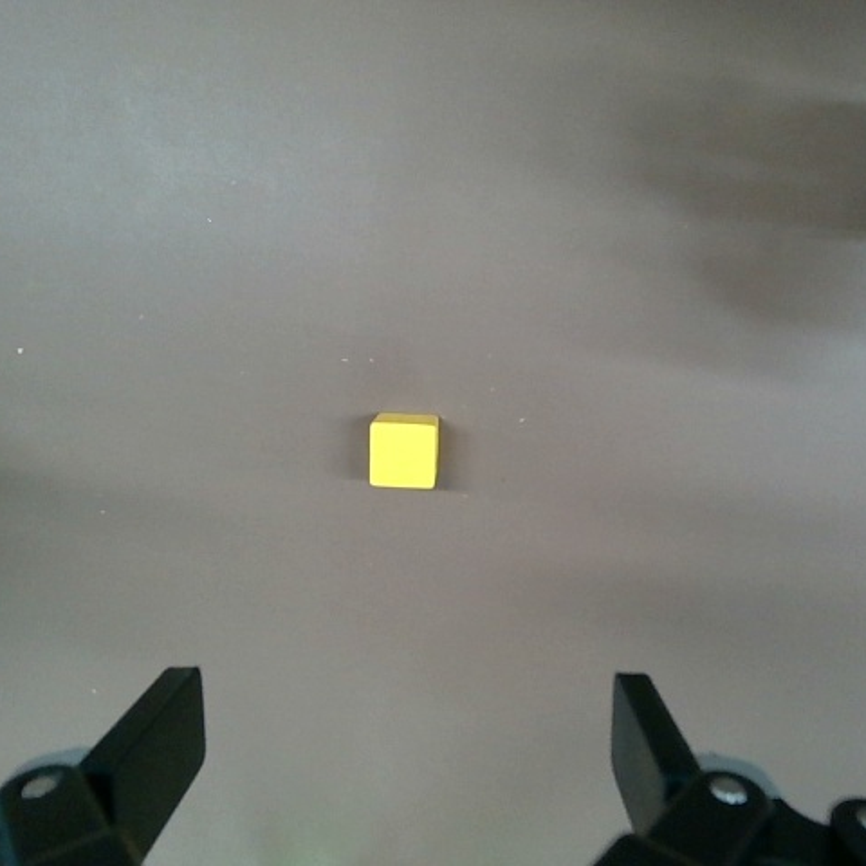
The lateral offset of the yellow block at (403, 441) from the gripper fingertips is 1.1 in left.
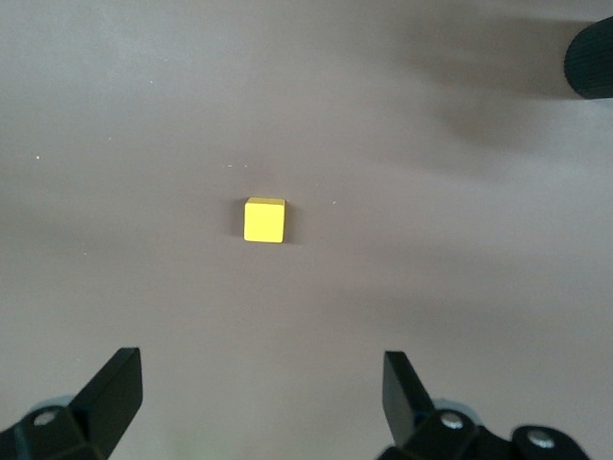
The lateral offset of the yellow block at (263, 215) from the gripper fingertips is 0.9 in left.
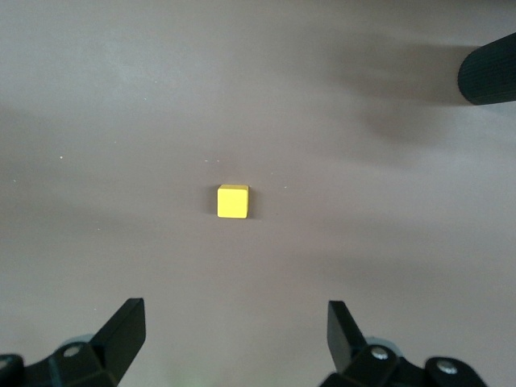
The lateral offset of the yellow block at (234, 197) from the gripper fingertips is 1.1 in left.
